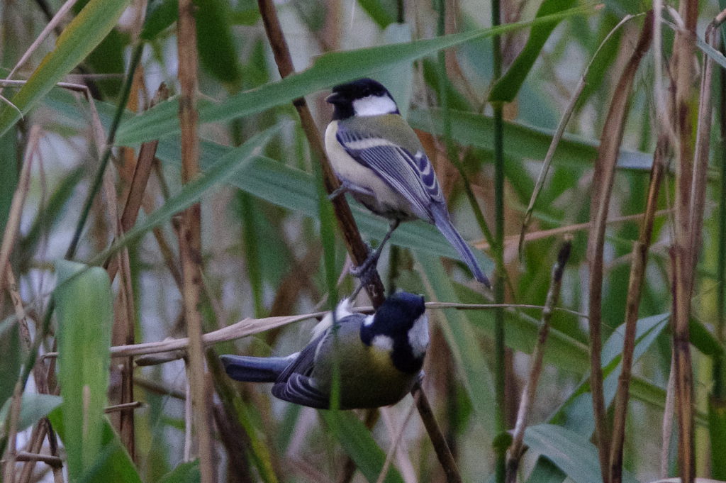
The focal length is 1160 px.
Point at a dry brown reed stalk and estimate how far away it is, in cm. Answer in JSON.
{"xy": [559, 136], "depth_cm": 58.0}
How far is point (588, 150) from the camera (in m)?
0.772
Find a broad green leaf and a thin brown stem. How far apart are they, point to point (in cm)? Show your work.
Broad green leaf: pixel (308, 83), depth ≈ 54.1 cm
Thin brown stem: pixel (537, 364), depth ≈ 60.5 cm
Offset across the image ≈ 18.0 cm
Depth offset = 60.5 - 54.1 = 6.4 cm
Straight-line distance = √(offset across the image² + depth offset²) = √(18.0² + 6.4²) = 19.1 cm
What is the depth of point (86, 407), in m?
0.529
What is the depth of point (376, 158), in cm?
81.5
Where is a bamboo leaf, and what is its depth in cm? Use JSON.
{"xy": [521, 140], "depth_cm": 75.7}
